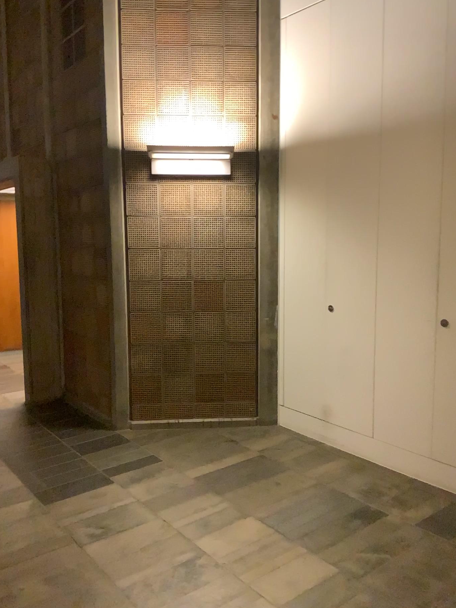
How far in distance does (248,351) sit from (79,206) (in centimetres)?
190

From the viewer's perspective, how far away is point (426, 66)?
122 inches

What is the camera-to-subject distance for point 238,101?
4.06 meters

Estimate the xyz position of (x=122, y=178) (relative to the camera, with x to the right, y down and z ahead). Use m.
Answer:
(-0.81, -0.96, 4.08)

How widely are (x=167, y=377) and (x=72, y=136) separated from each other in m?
2.20

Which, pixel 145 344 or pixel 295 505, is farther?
pixel 145 344

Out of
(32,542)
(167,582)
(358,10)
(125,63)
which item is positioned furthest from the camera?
(125,63)

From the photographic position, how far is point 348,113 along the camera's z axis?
3.58 metres

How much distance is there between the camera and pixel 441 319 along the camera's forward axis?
3.15m

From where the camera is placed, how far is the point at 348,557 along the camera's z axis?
254 centimetres

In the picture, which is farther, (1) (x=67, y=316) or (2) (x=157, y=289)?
(1) (x=67, y=316)

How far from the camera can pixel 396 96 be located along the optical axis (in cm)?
328

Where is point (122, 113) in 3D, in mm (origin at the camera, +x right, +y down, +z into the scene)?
(-795, -1436, 4005)

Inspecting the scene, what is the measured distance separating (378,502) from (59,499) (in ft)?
6.03

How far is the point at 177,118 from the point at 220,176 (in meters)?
0.54

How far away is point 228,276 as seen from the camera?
423 cm

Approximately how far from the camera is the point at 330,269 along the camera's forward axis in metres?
3.82

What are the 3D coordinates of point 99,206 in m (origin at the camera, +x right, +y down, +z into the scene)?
(-1.05, -0.80, 4.35)

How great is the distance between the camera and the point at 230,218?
418 centimetres

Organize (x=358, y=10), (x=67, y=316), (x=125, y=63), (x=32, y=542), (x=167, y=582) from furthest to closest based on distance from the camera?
(x=67, y=316) → (x=125, y=63) → (x=358, y=10) → (x=32, y=542) → (x=167, y=582)

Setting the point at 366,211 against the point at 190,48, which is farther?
the point at 190,48

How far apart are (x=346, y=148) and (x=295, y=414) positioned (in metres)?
2.03

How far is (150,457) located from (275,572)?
1.50 m
